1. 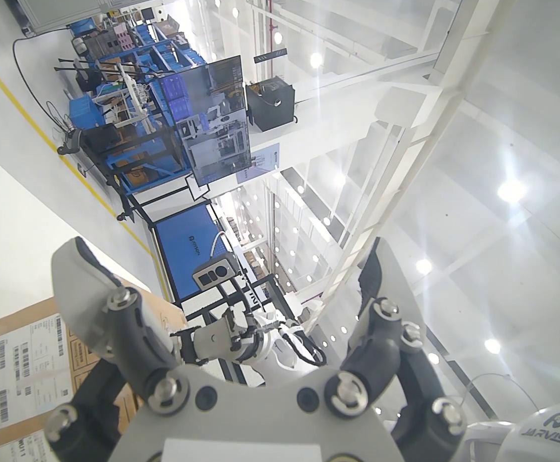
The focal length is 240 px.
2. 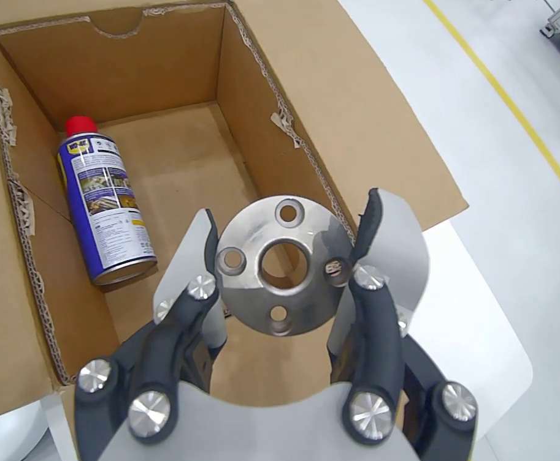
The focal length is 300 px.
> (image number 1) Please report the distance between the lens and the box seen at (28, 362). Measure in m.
Around 0.21 m.
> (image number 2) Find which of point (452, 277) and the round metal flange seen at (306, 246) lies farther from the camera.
Point (452, 277).
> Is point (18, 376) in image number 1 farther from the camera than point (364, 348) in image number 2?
Yep.
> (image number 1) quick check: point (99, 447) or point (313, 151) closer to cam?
Point (99, 447).
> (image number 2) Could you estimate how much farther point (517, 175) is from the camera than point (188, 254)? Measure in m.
Around 1.47 m.
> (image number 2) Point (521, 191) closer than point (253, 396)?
Nope.
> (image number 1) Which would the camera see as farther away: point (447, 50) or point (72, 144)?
Point (447, 50).
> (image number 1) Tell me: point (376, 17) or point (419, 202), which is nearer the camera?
Point (376, 17).
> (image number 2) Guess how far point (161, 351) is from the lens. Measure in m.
Around 0.07 m.
